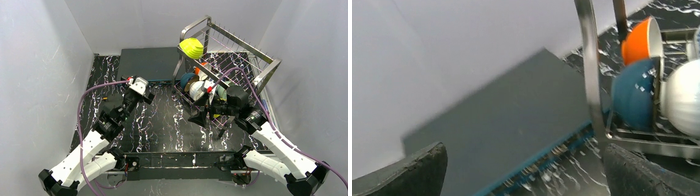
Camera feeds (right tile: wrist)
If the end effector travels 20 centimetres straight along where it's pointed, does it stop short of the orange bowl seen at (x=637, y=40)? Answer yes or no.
Yes
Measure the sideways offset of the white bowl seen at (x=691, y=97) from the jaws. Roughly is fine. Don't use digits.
Right: twenty-two centimetres
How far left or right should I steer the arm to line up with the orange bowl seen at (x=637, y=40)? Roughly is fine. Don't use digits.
Right: nineteen centimetres
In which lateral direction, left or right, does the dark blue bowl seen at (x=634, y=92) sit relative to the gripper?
Right
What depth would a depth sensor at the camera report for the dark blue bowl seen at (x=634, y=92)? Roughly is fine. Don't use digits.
Thirty-nine centimetres
